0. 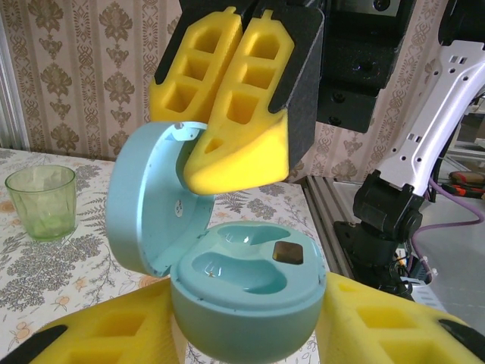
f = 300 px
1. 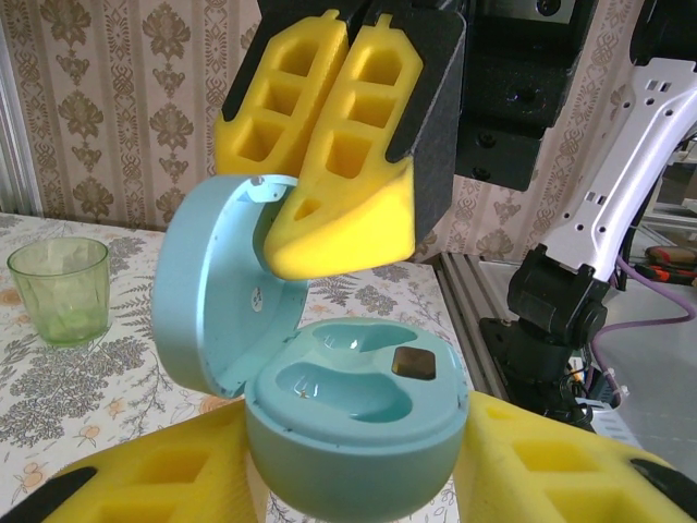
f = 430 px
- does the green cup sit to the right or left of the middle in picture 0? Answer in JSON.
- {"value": "left"}
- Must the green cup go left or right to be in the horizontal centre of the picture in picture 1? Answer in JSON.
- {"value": "right"}
